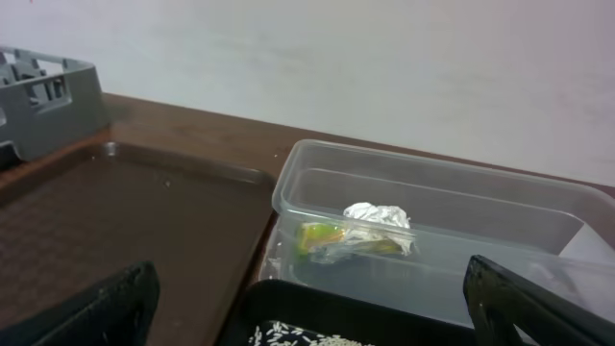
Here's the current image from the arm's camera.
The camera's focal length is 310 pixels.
From the viewpoint of this photo, point [512, 90] is 52.3 cm away.
The additional distance from the camera to point [457, 13], beyond point [431, 259], is 22.7 cm.
Seen from the camera, point [165, 275] lies at a depth of 28.9 cm.
By my estimate, point [424, 90] is 55.1 cm from the camera.
In the real scene, point [424, 90] and point [61, 19] are separated by 72.0 cm, point to point.
In this photo, of point [351, 24] and point [61, 19], the one closer to the camera is point [351, 24].
